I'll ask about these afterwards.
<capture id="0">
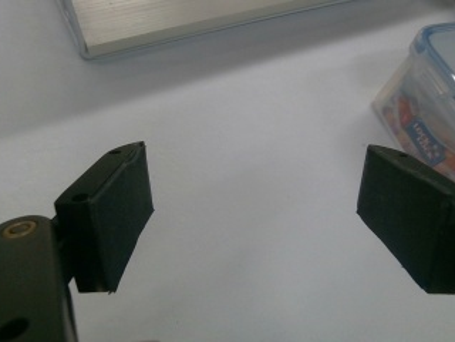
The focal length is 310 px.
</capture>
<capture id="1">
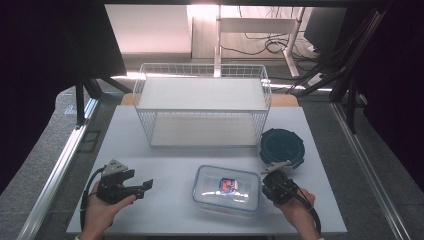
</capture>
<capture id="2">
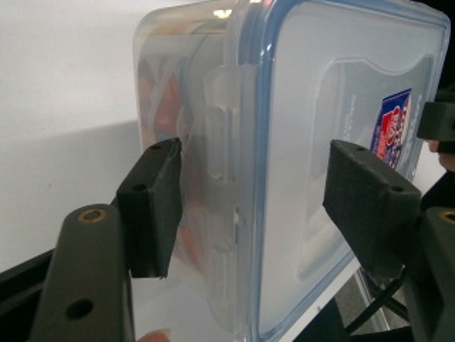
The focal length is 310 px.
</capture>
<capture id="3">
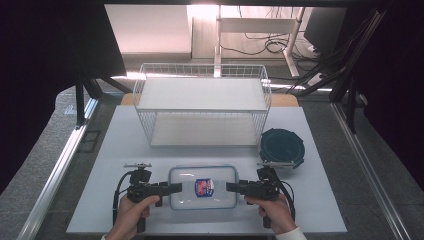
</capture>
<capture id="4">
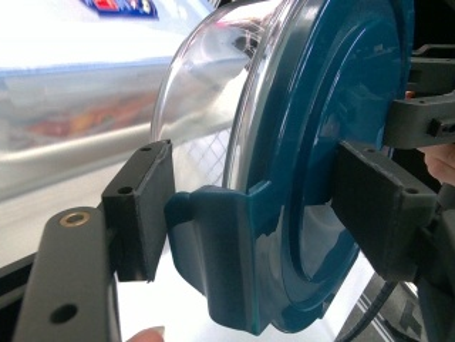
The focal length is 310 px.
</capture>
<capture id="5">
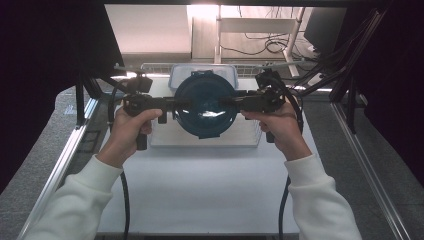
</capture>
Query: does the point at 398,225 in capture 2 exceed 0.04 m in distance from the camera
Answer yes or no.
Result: yes
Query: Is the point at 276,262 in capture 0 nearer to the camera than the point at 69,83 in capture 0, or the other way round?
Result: The point at 276,262 in capture 0 is closer to the camera.
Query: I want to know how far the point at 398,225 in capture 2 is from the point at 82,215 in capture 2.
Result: approx 0.076 m
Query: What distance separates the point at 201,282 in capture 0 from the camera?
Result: About 0.171 m.
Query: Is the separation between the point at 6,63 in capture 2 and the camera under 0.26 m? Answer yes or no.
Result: yes
